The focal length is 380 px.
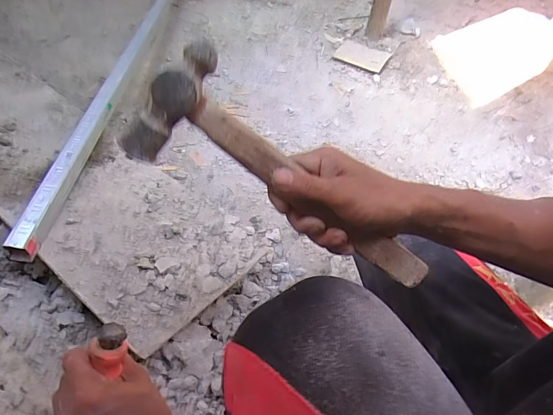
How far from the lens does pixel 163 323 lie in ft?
1.85

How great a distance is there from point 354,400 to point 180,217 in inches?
23.30

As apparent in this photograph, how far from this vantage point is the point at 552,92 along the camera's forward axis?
1.25 meters

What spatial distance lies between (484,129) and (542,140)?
0.17m

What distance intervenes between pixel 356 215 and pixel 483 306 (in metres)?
0.25

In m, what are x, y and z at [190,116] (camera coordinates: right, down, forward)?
(-0.068, -0.072, 0.302)

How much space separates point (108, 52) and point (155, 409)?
1261mm

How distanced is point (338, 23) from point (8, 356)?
1.39 metres

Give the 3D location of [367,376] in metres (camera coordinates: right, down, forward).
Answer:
(0.046, 0.086, 0.192)

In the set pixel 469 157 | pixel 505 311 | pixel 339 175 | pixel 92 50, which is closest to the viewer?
pixel 339 175

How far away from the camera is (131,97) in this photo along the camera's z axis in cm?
108.0

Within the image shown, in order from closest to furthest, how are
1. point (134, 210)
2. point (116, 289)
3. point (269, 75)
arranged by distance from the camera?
point (116, 289) < point (134, 210) < point (269, 75)

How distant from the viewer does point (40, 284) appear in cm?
65.4

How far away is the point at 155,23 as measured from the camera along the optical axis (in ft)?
3.95

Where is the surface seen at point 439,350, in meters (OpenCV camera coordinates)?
(0.180, 0.158, 0.418)

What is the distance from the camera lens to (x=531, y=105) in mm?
1206

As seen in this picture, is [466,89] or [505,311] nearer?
[505,311]

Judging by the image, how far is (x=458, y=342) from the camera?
16.66 inches

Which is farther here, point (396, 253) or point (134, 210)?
point (134, 210)

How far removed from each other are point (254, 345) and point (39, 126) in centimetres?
83.6

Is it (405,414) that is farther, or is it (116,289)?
(116,289)

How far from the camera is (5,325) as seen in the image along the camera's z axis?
550 mm

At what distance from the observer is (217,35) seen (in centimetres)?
141.4
